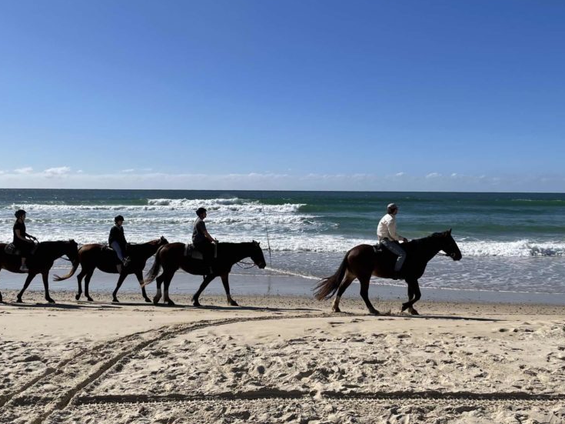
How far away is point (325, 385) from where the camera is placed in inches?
200

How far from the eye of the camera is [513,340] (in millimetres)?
6839

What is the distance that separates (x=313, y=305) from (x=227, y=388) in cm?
663

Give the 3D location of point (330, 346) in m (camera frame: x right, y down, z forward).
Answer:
(0.59, 1.67, 6.41)

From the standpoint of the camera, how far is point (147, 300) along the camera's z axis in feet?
37.9

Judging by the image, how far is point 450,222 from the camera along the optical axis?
128 feet

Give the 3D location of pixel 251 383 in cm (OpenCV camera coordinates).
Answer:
(-31, 171, 513)

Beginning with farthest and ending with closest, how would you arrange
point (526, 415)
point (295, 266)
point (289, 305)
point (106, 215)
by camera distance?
1. point (106, 215)
2. point (295, 266)
3. point (289, 305)
4. point (526, 415)

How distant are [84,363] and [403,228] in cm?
3024

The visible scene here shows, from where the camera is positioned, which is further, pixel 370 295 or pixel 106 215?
pixel 106 215

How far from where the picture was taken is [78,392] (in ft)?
16.0

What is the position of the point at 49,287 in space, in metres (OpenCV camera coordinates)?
(-6.28, 2.04, 13.64)

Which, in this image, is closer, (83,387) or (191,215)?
(83,387)

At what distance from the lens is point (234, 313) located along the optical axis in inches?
390

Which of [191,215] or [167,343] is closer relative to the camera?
[167,343]

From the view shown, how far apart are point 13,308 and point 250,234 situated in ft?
64.3

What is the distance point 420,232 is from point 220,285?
19836 millimetres

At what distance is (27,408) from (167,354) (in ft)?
5.94

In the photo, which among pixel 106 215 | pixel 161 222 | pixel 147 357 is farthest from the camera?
pixel 106 215

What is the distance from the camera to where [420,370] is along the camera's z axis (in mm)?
5555

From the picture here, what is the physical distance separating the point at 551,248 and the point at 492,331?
665 inches

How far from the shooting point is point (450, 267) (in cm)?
1742

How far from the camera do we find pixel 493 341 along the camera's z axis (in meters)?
6.78
